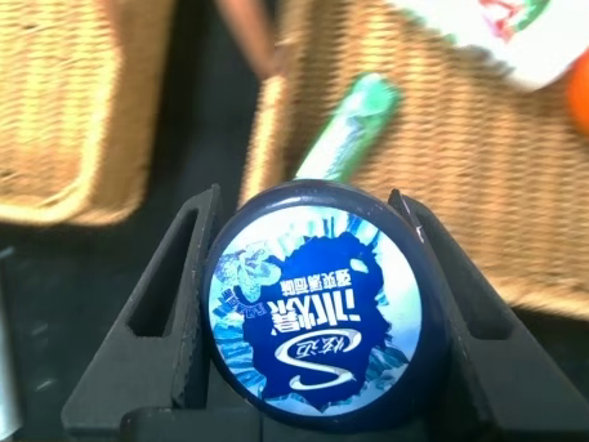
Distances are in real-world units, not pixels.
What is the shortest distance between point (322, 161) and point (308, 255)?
0.564 feet

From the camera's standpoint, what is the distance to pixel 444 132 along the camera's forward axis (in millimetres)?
266

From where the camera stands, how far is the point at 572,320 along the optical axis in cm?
26.2

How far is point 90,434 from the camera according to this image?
2.32 inches

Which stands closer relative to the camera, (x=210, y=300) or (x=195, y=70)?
(x=210, y=300)

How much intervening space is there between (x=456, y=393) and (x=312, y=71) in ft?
0.760

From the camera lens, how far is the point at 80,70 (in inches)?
10.58

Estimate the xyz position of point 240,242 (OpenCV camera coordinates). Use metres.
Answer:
(-0.010, 0.004, 0.079)

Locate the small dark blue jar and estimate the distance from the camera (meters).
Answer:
(316, 299), 0.077 meters

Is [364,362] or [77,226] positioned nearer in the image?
[364,362]

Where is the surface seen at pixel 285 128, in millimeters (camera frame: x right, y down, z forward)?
(-6, -54, 243)

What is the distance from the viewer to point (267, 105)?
0.669 feet

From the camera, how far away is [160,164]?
0.890ft

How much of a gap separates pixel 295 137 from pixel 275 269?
0.647 feet

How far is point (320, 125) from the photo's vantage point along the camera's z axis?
0.267m

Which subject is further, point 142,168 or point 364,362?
point 142,168

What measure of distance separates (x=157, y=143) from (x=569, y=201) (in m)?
0.260

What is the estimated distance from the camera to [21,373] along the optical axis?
0.267 m

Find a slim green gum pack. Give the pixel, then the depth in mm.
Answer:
[348,125], 242 mm
